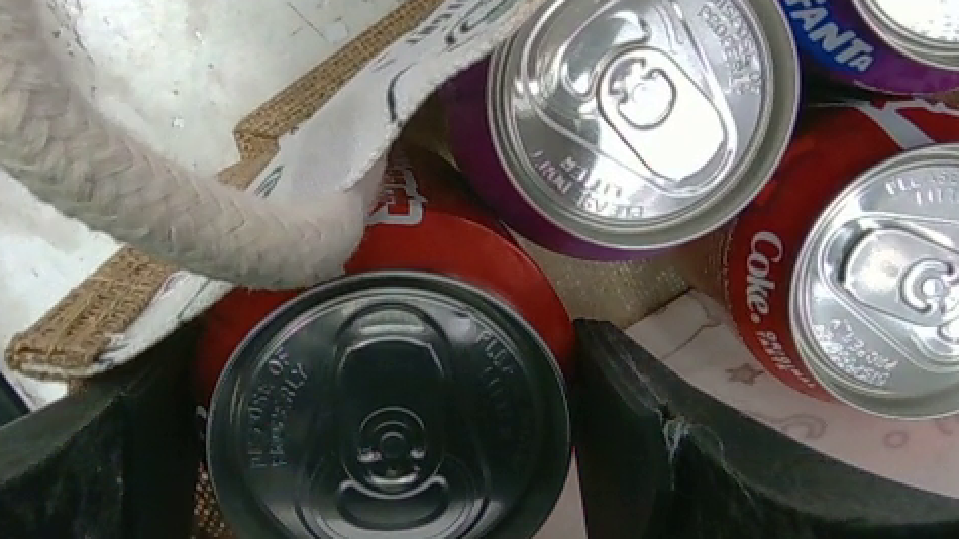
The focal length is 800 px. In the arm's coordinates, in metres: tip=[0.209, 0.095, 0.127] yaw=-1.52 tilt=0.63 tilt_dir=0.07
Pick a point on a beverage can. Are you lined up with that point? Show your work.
Beverage can: at (388, 412)
Spot straight below the gripper: (393, 333)
Offset right in the image: about 0.001 m
Offset up in the image: about 0.001 m
Image right, in the arm's axes = (cos(yaw), sin(yaw)) = (cos(-1.52), sin(-1.52)) = (0.051, -0.999)
Image up, in the arm's axes = (-sin(yaw), cos(yaw)) = (0.999, 0.051)
Move = offset right * image right + offset up * image up = 0.001 * (0.051, -0.999) + 0.001 * (0.999, 0.051) = (0.001, -0.001) m
Goal = tip + move = (0.209, 0.095) + (0.001, -0.001) = (0.210, 0.094) m
Length of the move = sqrt(0.001^2 + (-0.001)^2) = 0.001 m
Lined up (within 0.02 m)? 0.001 < 0.02, so yes
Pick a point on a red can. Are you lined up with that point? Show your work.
Red can: at (877, 273)
Spot straight below the gripper: (393, 333)
Offset right in the image: about 0.090 m
Offset up in the image: about 0.012 m
Image right, in the arm's axes = (cos(yaw), sin(yaw)) = (cos(-1.52), sin(-1.52)) = (0.051, -0.999)
Image up, in the arm's axes = (-sin(yaw), cos(yaw)) = (0.999, 0.051)
Move = offset right * image right + offset up * image up = 0.090 * (0.051, -0.999) + 0.012 * (0.999, 0.051) = (0.017, -0.089) m
Goal = tip + move = (0.209, 0.095) + (0.017, -0.089) = (0.226, 0.006) m
Length of the move = sqrt(0.017^2 + (-0.089)^2) = 0.091 m
Lined up (within 0.02 m)? 0.091 >= 0.02, so no
